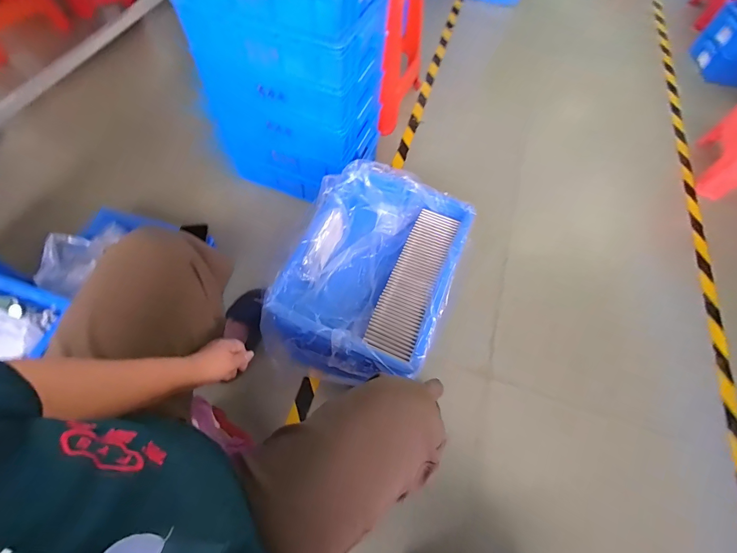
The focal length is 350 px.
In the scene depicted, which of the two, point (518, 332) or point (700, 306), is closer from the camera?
point (700, 306)

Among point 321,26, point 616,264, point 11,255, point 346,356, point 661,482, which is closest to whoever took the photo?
point 346,356

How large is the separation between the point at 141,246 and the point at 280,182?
0.68 m

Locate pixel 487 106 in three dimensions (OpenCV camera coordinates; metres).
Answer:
(0.500, -0.712, 1.476)

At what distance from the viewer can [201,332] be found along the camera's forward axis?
1.800 feet

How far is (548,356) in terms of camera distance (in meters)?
1.27

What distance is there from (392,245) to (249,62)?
52.9 cm

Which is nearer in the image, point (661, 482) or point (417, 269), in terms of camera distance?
point (417, 269)

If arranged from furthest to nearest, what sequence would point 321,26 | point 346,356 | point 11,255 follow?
point 11,255 → point 321,26 → point 346,356

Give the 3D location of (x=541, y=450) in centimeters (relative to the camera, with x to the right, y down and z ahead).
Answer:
(61.0, 61.3, 123.9)

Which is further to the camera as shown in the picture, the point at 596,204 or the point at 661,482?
the point at 596,204

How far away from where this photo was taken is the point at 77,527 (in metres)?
0.17

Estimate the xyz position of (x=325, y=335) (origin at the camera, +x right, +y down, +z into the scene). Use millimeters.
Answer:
(-76, 105, 624)

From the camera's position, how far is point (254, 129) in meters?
0.97

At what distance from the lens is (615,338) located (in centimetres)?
105.6

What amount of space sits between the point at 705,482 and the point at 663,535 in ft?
0.67

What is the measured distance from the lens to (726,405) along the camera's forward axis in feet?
2.97

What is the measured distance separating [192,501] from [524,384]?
51.98 inches

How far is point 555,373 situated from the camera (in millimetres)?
1223

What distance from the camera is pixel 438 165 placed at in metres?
1.60

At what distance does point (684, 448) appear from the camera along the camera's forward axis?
92.1 centimetres

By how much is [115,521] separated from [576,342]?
1.30 meters

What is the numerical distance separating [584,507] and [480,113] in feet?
4.79
